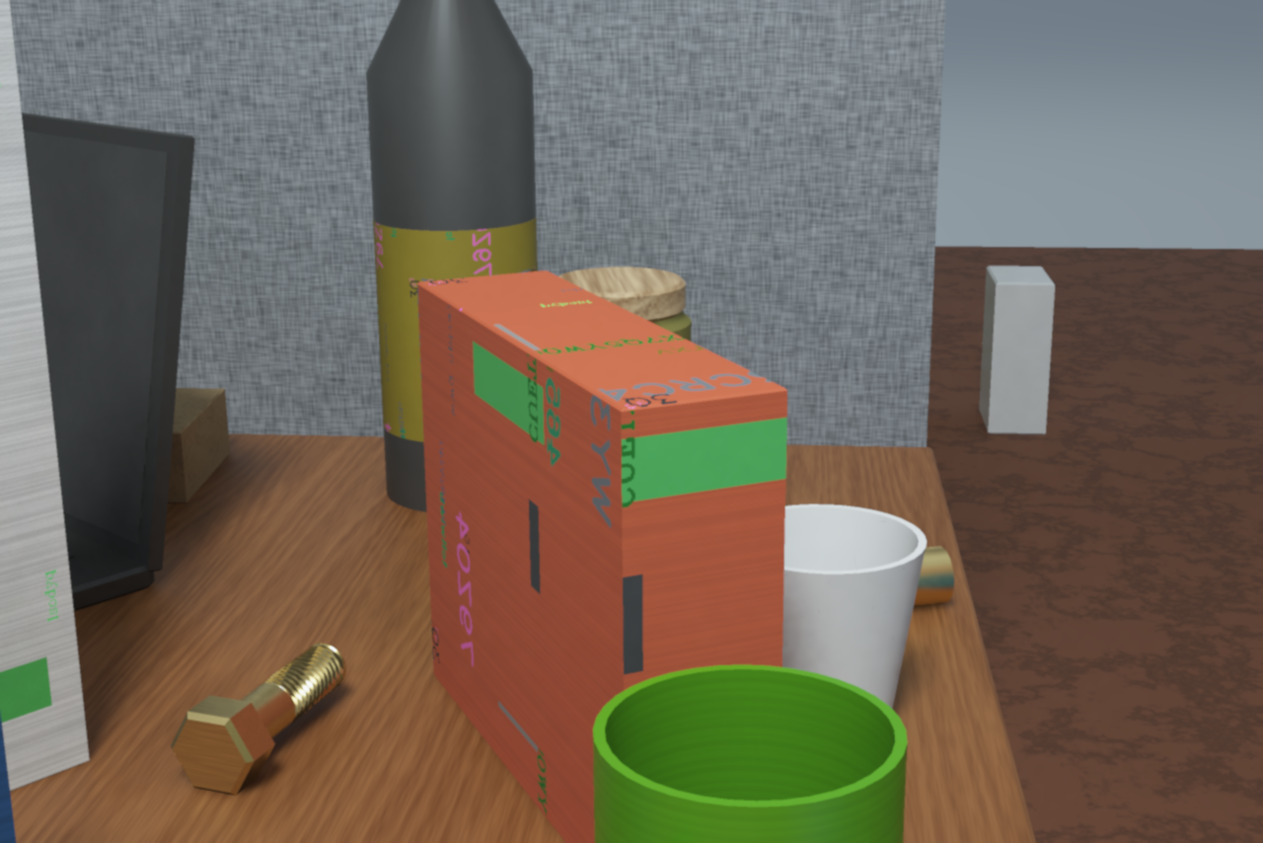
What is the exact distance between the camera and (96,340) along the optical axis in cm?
85.1

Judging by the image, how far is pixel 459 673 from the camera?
0.696 m

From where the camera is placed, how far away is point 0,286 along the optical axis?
0.597 meters

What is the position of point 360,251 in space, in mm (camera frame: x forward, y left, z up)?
(1210, 191, 120)

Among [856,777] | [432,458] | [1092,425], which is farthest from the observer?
[1092,425]

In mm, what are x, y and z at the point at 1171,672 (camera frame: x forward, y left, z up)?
(2240, -703, -327)

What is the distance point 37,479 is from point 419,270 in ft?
1.025

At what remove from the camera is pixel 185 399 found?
1006mm

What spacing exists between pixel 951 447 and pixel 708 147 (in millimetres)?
2114

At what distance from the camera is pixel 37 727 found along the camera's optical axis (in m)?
0.640

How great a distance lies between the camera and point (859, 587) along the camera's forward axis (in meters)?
0.634

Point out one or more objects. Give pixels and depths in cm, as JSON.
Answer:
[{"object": "bolt", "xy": [248, 726], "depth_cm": 63.1}]

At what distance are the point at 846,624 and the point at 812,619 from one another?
1.3 centimetres

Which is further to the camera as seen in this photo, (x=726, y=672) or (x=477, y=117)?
(x=477, y=117)

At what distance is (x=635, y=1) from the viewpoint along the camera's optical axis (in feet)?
3.756

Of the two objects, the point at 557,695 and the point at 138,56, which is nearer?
the point at 557,695

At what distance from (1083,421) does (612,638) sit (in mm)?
2957

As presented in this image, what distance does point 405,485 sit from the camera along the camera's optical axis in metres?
0.940
